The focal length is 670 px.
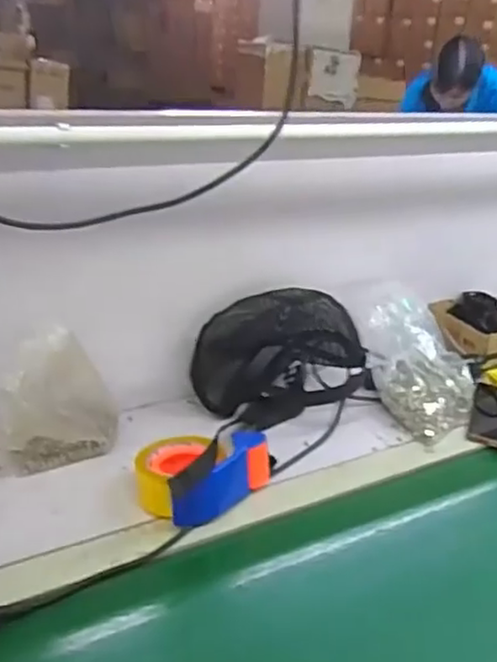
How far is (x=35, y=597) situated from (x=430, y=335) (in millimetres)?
655

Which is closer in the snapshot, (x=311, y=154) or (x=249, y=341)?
(x=249, y=341)

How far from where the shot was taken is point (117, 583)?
68.0 centimetres

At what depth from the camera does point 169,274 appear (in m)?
1.012

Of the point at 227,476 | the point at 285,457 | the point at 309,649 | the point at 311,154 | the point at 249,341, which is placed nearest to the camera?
the point at 309,649

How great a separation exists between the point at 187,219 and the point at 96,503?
0.432 meters

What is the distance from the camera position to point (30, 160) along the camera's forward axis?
2.514 ft

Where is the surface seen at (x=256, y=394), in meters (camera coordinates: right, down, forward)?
(0.013, 0.096, 1.004)

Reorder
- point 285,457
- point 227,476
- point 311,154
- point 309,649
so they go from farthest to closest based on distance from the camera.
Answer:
point 311,154, point 285,457, point 227,476, point 309,649

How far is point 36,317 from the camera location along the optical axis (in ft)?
2.961

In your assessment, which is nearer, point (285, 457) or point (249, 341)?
point (285, 457)

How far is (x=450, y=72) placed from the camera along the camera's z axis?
2.142 meters

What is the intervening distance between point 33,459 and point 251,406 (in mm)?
299

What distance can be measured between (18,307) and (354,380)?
1.583ft

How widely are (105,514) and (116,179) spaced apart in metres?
0.416

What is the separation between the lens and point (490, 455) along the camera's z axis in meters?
0.928

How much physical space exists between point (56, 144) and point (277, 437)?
45.3cm

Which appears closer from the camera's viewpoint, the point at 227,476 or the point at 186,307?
the point at 227,476

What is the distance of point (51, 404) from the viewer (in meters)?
0.774

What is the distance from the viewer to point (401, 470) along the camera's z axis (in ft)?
2.861

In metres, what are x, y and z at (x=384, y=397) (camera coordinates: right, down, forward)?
(0.205, 0.101, 0.993)

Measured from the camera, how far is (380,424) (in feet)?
3.159

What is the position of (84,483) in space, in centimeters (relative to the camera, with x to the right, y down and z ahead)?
(-20.2, 18.9, 83.1)
